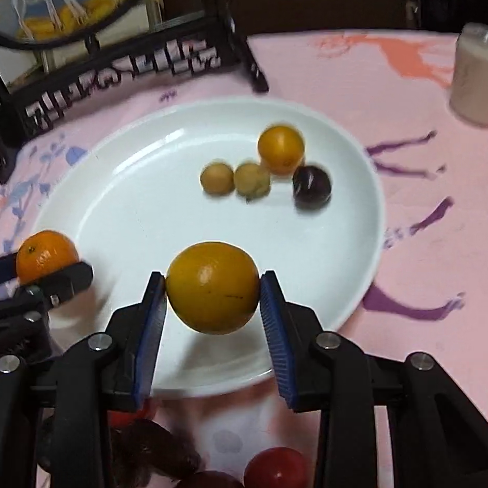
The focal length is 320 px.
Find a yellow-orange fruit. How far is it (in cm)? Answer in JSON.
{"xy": [213, 287], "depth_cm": 10.6}
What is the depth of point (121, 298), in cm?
20.3
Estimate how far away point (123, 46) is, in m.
0.367
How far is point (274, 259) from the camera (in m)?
0.197
